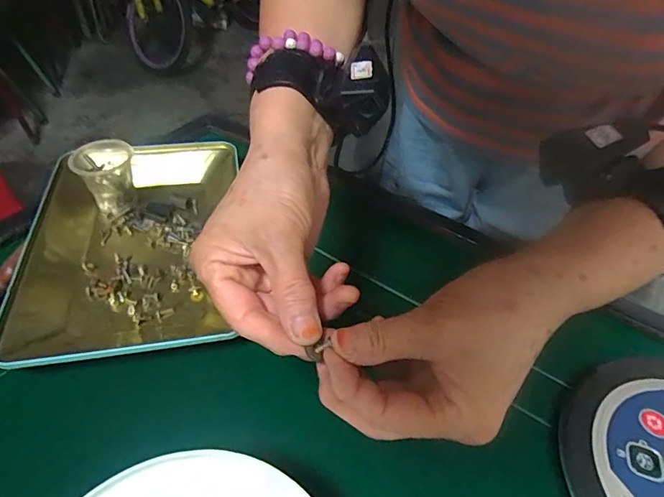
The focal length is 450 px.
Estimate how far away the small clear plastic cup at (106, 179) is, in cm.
51.9
